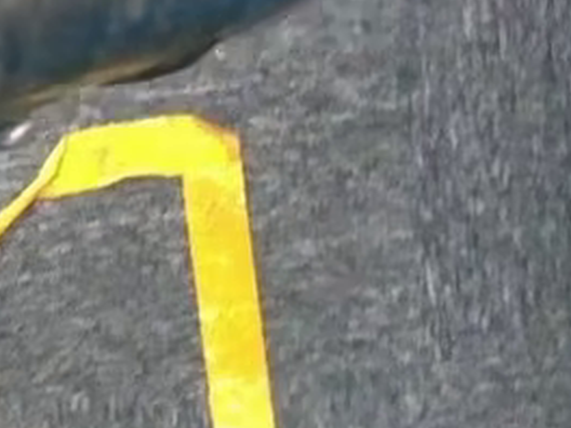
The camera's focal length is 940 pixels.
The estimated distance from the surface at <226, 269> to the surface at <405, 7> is 179 mm.
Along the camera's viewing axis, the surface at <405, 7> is 567 mm out.
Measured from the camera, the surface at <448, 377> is 551 mm away.
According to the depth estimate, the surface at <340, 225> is 546 mm from the camera.
